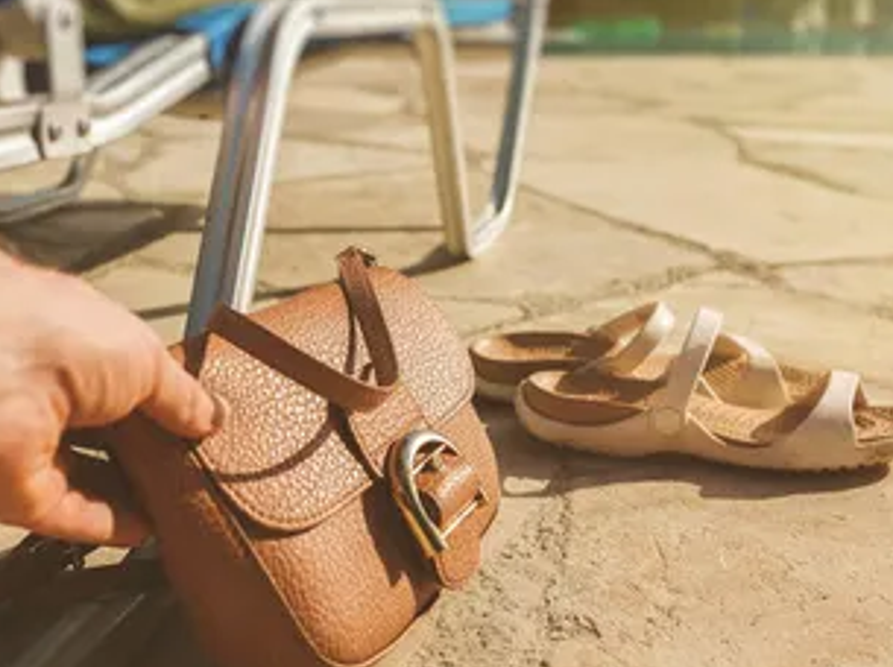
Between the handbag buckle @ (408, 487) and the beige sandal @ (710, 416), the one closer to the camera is the handbag buckle.
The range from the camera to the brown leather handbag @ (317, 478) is 814 millimetres.
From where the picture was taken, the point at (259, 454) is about 799 millimetres away.
